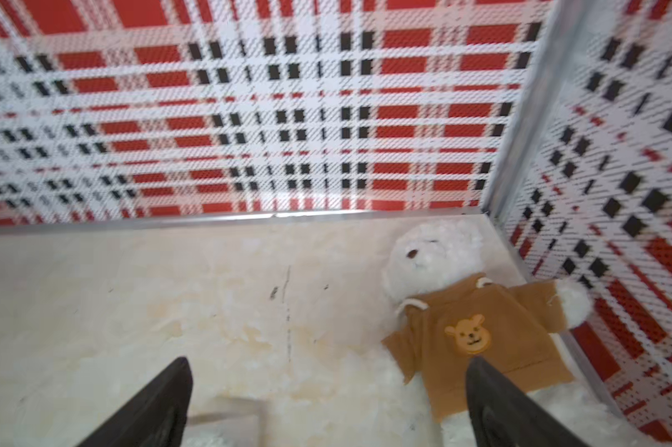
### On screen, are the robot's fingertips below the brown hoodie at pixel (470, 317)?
yes

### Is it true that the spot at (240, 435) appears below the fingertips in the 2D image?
yes

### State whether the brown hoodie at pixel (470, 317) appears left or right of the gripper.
right

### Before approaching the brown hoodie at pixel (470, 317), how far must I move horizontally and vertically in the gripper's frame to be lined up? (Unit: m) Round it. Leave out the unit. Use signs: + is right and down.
0.15, 0.12

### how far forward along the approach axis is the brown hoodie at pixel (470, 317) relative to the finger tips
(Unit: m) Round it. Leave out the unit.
0.15

